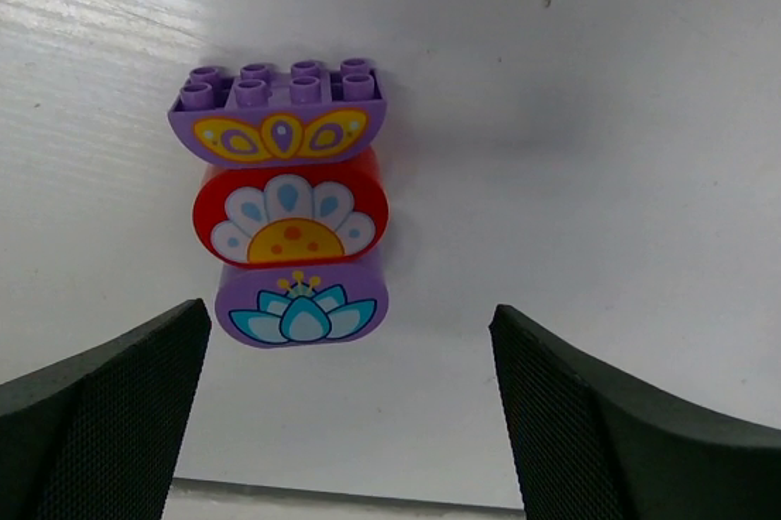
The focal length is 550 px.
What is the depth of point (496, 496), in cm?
34.4
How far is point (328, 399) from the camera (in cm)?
27.9
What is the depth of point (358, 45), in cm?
18.2
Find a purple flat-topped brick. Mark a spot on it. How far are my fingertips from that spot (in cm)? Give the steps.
Where the fingertips would meet: pixel (347, 312), depth ~ 14.9 cm
Purple flat-topped brick: pixel (284, 98), depth ~ 16.8 cm
Forward = object depth - fingertip depth = 16.8 - 14.9 = 1.9 cm
Right of the fingertips ~ -2.0 cm
Down from the fingertips ~ -6.3 cm
Total distance = sqrt(forward**2 + right**2 + down**2) = sqrt(1.9**2 + (-2.0)**2 + (-6.3)**2) = 6.9 cm
